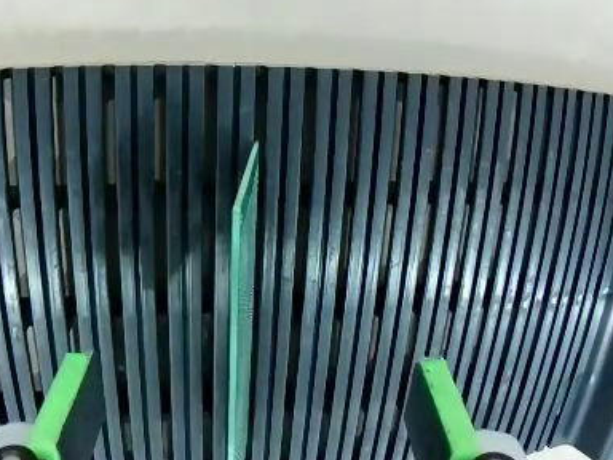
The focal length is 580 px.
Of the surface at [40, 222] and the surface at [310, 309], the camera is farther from the surface at [310, 309].
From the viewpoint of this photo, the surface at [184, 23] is seven inches away.
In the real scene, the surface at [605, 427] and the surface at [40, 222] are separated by eleven inches, point to point.
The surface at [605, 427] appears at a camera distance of ten inches.
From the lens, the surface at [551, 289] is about nine inches away.
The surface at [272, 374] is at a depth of eight inches.
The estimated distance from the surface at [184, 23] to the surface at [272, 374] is five inches.
